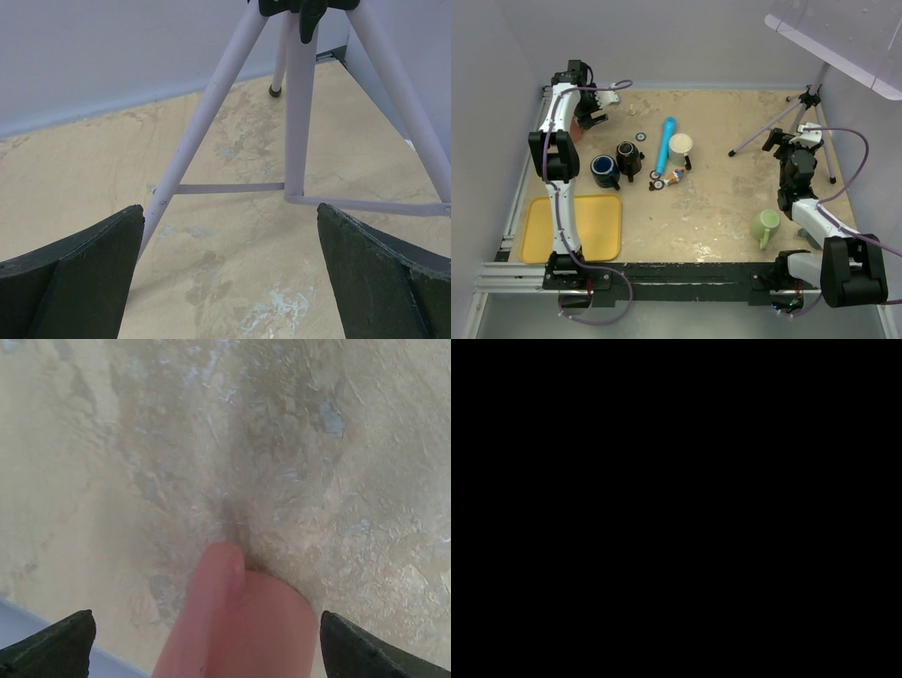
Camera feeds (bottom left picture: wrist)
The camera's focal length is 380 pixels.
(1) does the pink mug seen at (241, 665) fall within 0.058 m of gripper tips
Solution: yes
